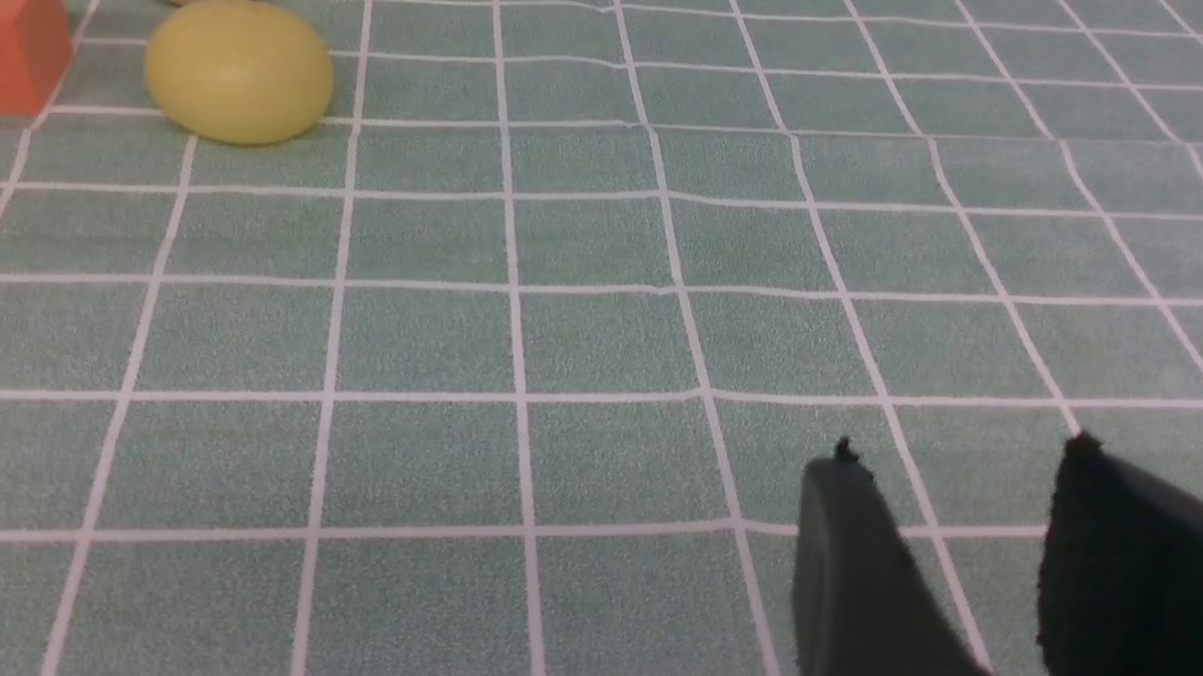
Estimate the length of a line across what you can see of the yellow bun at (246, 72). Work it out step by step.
Actual size ≈ 5.6 cm
Edges: (144, 72), (333, 72)
Size in the image = 333 − 144 = 189 px
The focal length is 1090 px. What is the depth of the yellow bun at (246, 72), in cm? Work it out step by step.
Depth = focal length × actual size / size in the image = 1090 × 5.6 / 189 = 32.3 cm
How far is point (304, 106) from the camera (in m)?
0.337
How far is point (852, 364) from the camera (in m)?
0.293
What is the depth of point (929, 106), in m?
0.386
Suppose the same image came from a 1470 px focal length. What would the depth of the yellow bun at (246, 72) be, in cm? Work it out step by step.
Depth = focal length × actual size / size in the image = 1470 × 5.6 / 189 = 43.6 cm
